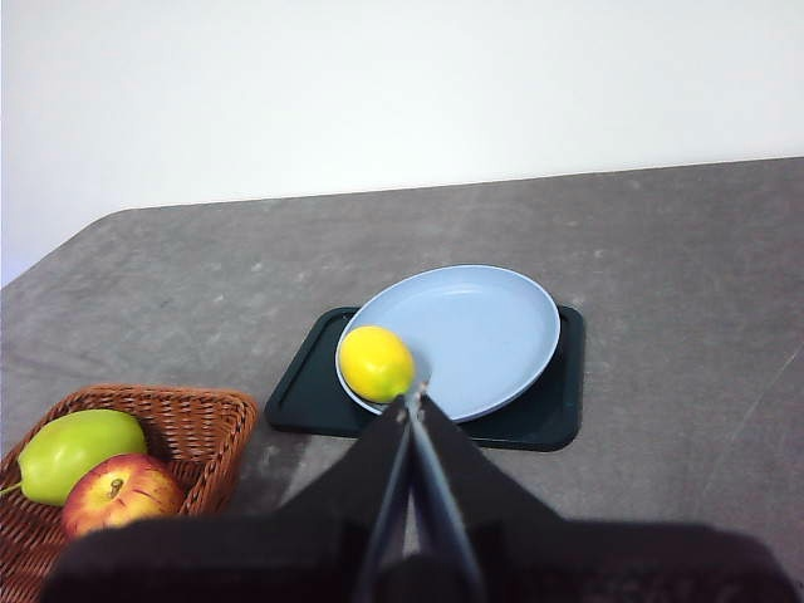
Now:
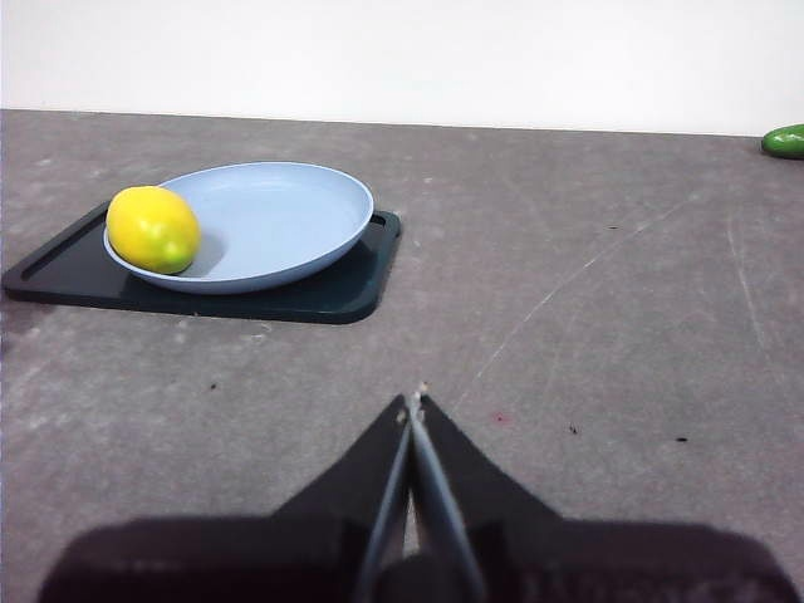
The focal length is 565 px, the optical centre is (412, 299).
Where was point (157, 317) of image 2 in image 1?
hidden
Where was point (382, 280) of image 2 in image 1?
[579, 397]
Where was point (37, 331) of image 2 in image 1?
[303, 465]
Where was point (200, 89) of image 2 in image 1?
[366, 169]
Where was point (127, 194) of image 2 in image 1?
[354, 335]
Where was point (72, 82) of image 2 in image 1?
[259, 176]
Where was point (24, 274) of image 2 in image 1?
[280, 403]
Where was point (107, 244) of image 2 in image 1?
[342, 381]
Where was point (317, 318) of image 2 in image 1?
[527, 447]
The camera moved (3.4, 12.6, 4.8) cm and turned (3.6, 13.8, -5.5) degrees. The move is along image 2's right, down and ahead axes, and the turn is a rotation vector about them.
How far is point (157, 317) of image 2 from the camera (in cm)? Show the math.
In image 1: hidden, so can't triangulate
Depth by eye ≈ 37.8 cm
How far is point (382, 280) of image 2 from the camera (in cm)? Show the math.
In image 1: (579, 397)
Lens distortion: small
Without the rotation = (579, 397) rotated by (-3.6, -13.8, 5.5) degrees = (428, 438)
Shift in y = 438 - 280 = 158 px
Pixels from centre = 438 - 299 = 139 px
Depth = (focal length × move down - pixels from centre × move ahead) / shift = (565 × 12.6 - 139 × 4.8) / 158 = (7119 - 667.2) / 158 = 6451.8 / 158 = 40.8 cm
